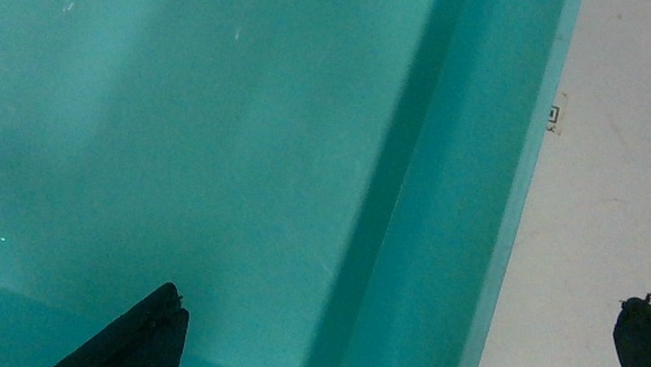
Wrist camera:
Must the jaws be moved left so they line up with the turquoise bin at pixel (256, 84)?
Yes.
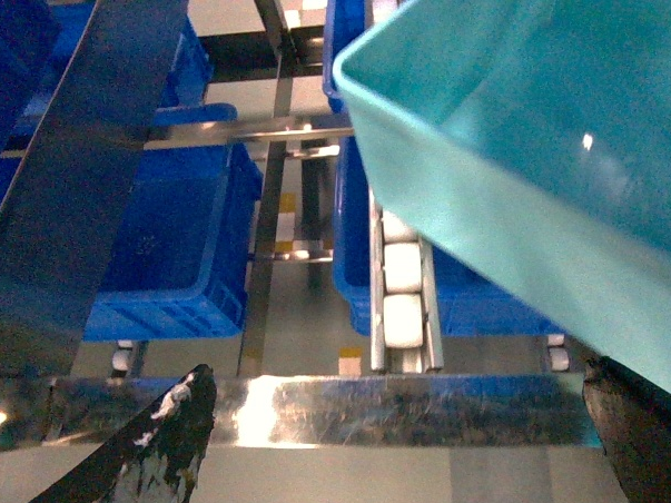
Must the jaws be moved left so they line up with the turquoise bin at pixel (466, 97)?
No.
